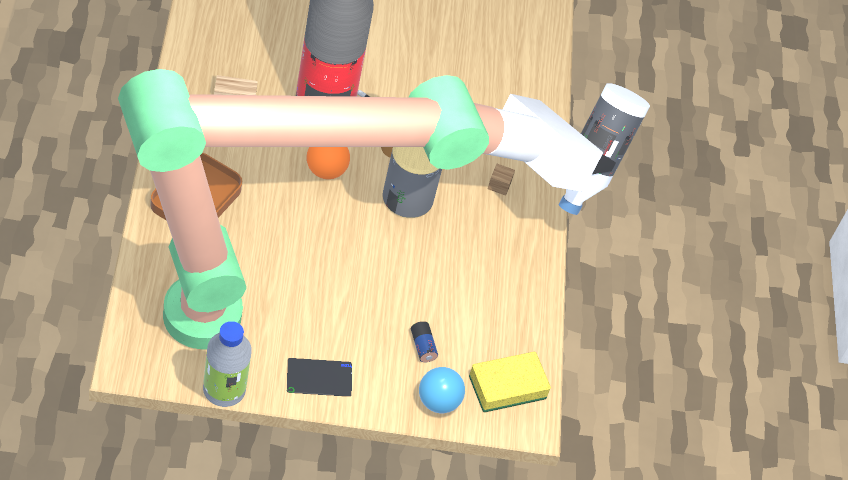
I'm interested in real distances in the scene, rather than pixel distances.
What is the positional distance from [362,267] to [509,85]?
424 mm

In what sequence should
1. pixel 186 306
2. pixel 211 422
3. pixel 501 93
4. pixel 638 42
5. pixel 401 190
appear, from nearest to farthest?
pixel 186 306 → pixel 401 190 → pixel 501 93 → pixel 211 422 → pixel 638 42

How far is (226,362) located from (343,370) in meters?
0.199

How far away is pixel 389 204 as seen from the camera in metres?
2.607

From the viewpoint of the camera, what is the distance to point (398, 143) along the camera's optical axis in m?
2.235

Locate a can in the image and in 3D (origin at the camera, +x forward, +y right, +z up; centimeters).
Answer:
[410,182], at (254.7, -1.9, 8.0)

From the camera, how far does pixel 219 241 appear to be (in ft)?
7.533

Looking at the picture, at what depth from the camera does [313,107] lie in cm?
216.2

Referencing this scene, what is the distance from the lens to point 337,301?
2.513 m

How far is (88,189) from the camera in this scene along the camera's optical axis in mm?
3446

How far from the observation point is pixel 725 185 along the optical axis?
3.694 metres

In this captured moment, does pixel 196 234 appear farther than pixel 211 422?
No

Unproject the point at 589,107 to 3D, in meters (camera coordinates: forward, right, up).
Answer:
(3.761, 0.339, 0.271)

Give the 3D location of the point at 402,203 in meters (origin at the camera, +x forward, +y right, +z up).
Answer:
(2.587, -0.030, 0.051)

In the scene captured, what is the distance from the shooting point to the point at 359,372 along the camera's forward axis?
2451 mm

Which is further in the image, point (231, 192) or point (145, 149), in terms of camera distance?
point (231, 192)

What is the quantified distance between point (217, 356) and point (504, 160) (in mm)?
608

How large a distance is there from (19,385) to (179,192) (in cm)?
113.6

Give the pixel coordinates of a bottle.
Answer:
(227,365)
